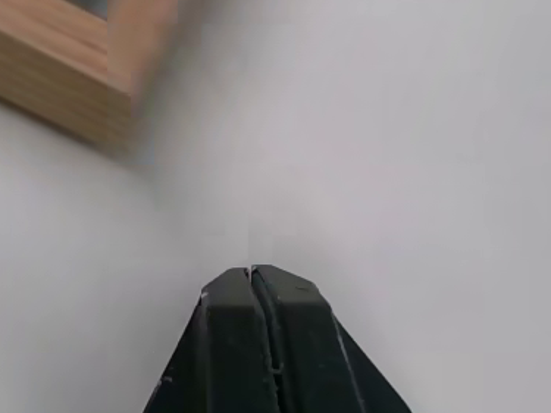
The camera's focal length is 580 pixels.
How far is the spot at x=218, y=259 from me, looking through this camera? Report lengths in m.
Answer:
0.104 m.
how far away is the spot at x=260, y=177 from the camera in this shot
Report lengths in m.
Answer:
The camera is 0.111 m from the spot at x=260, y=177.
does the camera sit more than 0.2 m from the spot at x=262, y=178
Answer:
No
how far away is the spot at x=8, y=37 from the camera in this shot
Report lengths in m.
Answer:
It's about 0.084 m away.
Is the spot at x=60, y=96 less than 0.06 m from the camera?
Answer:
No
Which object has the greater depth, the spot at x=297, y=24 or the spot at x=49, y=106?
Answer:
The spot at x=297, y=24 is the more distant one.
